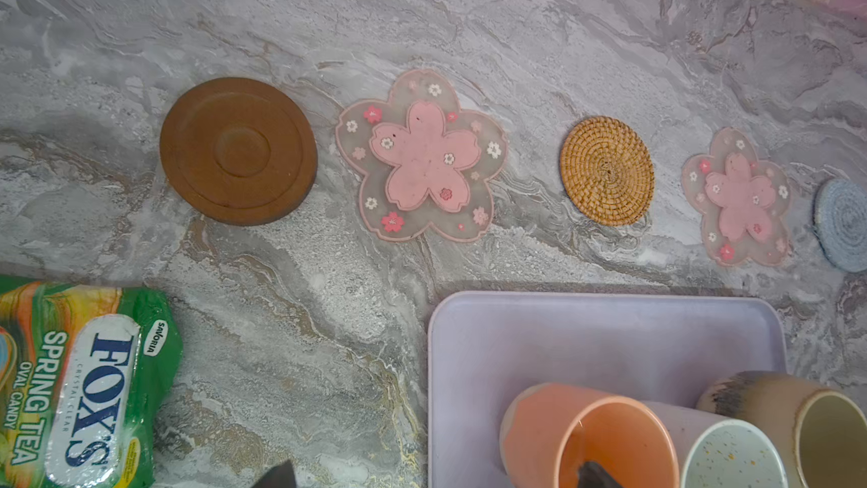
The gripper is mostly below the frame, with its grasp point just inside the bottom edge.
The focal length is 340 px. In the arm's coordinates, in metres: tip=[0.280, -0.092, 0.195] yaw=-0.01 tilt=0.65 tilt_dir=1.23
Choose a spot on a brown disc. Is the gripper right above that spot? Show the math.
Brown disc: pixel (239, 158)
Spot straight below the gripper: (381, 389)
Offset right in the picture ≈ -0.112 m
Offset up in the picture ≈ 0.168 m
Picture right, in the arm's axes = (cos(yaw), sin(yaw)) = (cos(-0.01), sin(-0.01)) = (1.000, -0.010)
Picture up, in the arm's axes = (-sin(yaw), cos(yaw)) = (0.010, 1.000)
Move = offset right × picture right + offset up × picture up = -0.112 × (1.000, -0.010) + 0.168 × (0.010, 1.000) = (-0.110, 0.169) m
Goal = tip + move = (0.280, -0.092) + (-0.110, 0.169) = (0.170, 0.077) m
Distance to move = √((-0.110)² + 0.169²) = 0.202 m
Lined up (within 0.02 m)? 0.202 ≥ 0.02, so no
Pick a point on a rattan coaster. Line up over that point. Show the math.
Rattan coaster: pixel (606, 162)
Spot straight below the gripper: (381, 389)
Offset right in the picture ≈ 0.222 m
Offset up in the picture ≈ 0.201 m
Picture right, in the arm's axes = (cos(yaw), sin(yaw)) = (cos(-0.01), sin(-0.01)) = (1.000, -0.010)
Picture up, in the arm's axes = (-sin(yaw), cos(yaw)) = (0.010, 1.000)
Move = offset right × picture right + offset up × picture up = 0.222 × (1.000, -0.010) + 0.201 × (0.010, 1.000) = (0.224, 0.199) m
Goal = tip + move = (0.280, -0.092) + (0.224, 0.199) = (0.504, 0.107) m
Distance to move = √(0.224² + 0.199²) = 0.300 m
Lined up already (within 0.02 m)? 0.300 ≥ 0.02, so no
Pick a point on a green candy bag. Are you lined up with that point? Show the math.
Green candy bag: pixel (67, 356)
Spot straight below the gripper: (381, 389)
Offset right in the picture ≈ -0.194 m
Offset up in the picture ≈ 0.029 m
Picture right, in the arm's axes = (cos(yaw), sin(yaw)) = (cos(-0.01), sin(-0.01)) = (1.000, -0.010)
Picture up, in the arm's axes = (-sin(yaw), cos(yaw)) = (0.010, 1.000)
Move = offset right × picture right + offset up × picture up = -0.194 × (1.000, -0.010) + 0.029 × (0.010, 1.000) = (-0.194, 0.031) m
Goal = tip + move = (0.280, -0.092) + (-0.194, 0.031) = (0.086, -0.061) m
Distance to move = √((-0.194)² + 0.031²) = 0.196 m
Lined up (within 0.02 m)? 0.196 ≥ 0.02, so no
